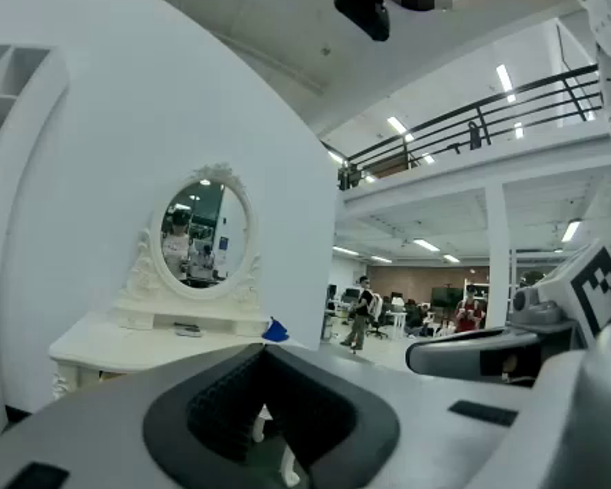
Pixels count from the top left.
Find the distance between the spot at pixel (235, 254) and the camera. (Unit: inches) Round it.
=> about 42 inches
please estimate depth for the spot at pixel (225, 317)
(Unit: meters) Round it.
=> about 0.87 meters
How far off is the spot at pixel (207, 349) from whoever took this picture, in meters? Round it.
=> about 0.67 meters
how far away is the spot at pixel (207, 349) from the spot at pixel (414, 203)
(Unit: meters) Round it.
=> about 3.33 meters
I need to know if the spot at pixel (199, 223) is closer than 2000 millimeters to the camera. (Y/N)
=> Y
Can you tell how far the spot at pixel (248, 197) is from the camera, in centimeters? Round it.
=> about 108 centimeters
